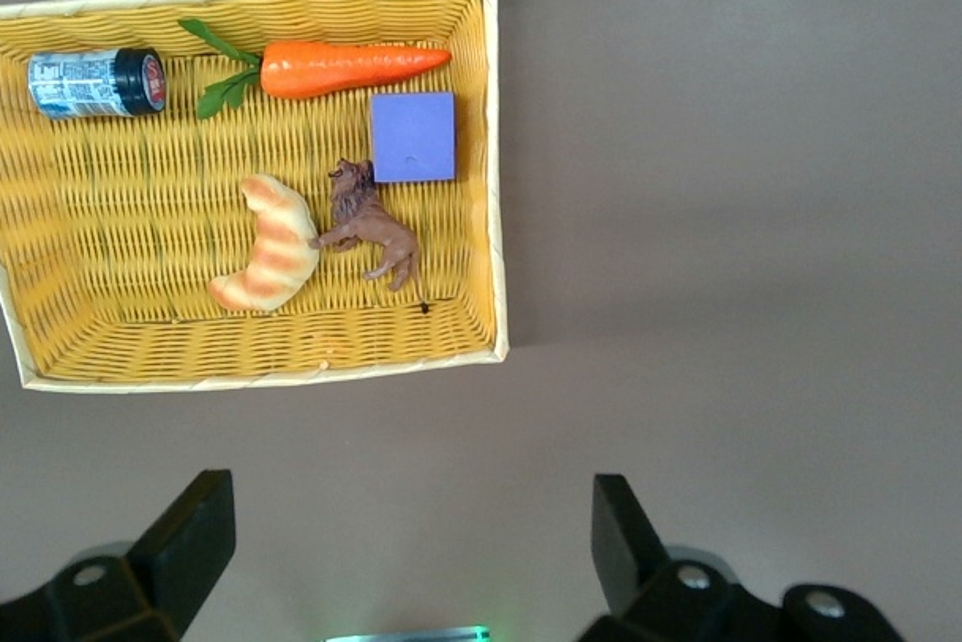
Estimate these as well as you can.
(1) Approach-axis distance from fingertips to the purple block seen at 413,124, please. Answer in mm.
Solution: 295mm
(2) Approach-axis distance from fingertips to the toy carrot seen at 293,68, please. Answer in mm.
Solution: 309mm
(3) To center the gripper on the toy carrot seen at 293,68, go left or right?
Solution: left
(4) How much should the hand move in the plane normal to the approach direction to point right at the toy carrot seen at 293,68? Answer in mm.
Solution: 110mm to the left, 170mm up
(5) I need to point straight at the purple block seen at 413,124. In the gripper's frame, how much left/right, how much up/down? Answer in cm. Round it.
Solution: 2cm to the left, 13cm up
